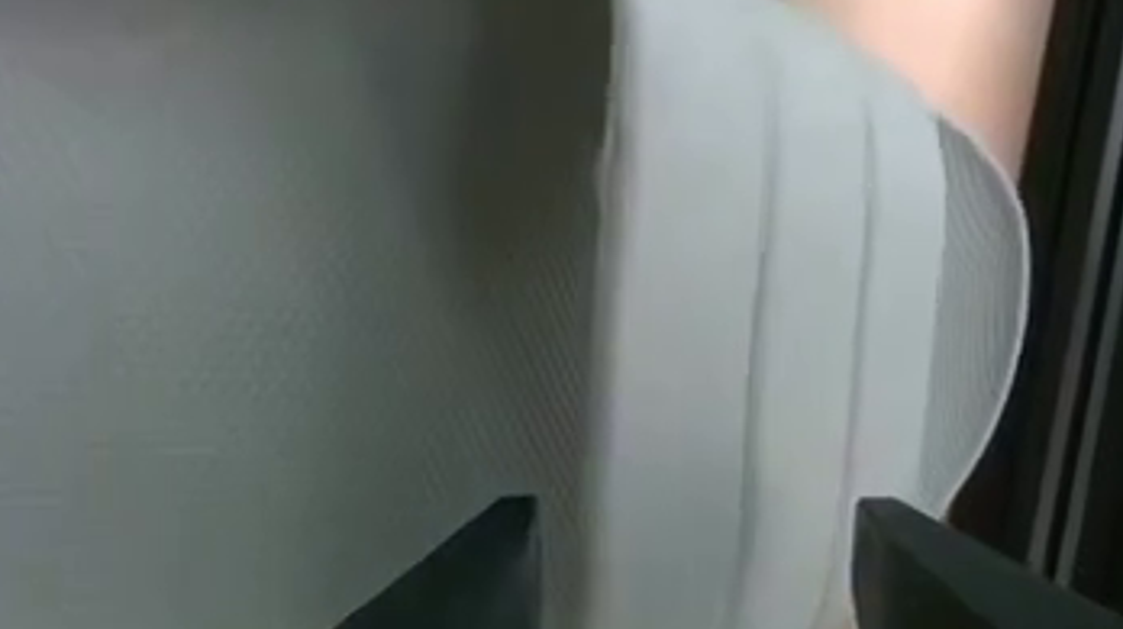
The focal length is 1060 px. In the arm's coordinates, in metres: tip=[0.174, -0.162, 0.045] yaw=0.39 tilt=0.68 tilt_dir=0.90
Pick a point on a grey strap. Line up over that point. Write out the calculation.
Grey strap: pixel (759, 404)
Going straight down, the gripper lands at: (667, 525)
Error right in the picture ≈ 0.013 m
Error up in the picture ≈ 0.013 m
Picture right, in the arm's axes = (cos(yaw), sin(yaw)) = (cos(0.39), sin(0.39)) = (0.925, 0.380)
Picture up, in the arm's axes = (-sin(yaw), cos(yaw)) = (-0.380, 0.925)
Move = error right × picture right + error up × picture up = 0.013 × (0.925, 0.380) + 0.013 × (-0.380, 0.925) = (0.007, 0.017) m
Target = tip + move = (0.174, -0.162) + (0.007, 0.017) = (0.181, -0.145) m
Distance to move = √(0.007² + 0.017²) = 0.018 m
Lined up before the move (within 0.02 m)? 0.018 < 0.02, so yes
